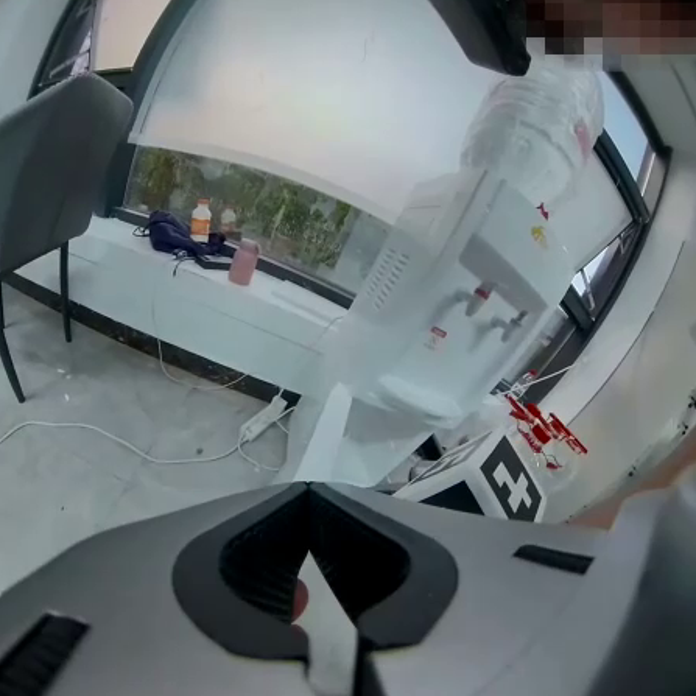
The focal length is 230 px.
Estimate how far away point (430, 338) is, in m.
0.406
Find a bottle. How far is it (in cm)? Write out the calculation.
Location: (245, 262)
Edges: (237, 284), (252, 239)
Size in pixels = √((252 - 237)² + (284 - 239)²) = 47 px
True size ≈ 14.5 cm
Distance from the camera = focal length × true size / size in pixels = 230 × 14.5 / 47 = 71.0 cm
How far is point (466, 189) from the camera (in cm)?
26.2
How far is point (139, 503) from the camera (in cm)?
43.8
